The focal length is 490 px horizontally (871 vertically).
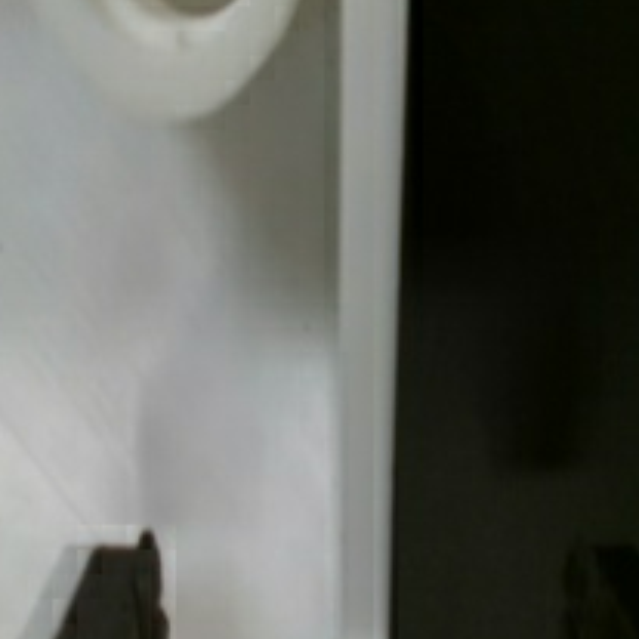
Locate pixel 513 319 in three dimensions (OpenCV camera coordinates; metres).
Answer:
(0.039, 0.000, 0.096)

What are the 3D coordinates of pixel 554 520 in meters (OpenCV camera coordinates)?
(0.051, 0.024, 0.105)

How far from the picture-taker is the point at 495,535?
10.6cm

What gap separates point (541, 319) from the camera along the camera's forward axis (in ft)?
0.316

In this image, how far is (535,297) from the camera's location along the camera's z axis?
0.095m

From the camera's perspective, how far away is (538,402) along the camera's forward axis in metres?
0.100

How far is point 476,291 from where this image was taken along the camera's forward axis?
9.5 cm

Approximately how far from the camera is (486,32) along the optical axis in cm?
8.5

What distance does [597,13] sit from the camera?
0.277ft

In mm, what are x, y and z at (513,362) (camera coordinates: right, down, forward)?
(39, 5, 98)

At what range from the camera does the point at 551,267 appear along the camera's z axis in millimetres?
94

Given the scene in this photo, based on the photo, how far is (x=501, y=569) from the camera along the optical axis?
0.108m

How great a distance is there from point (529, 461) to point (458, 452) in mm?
15
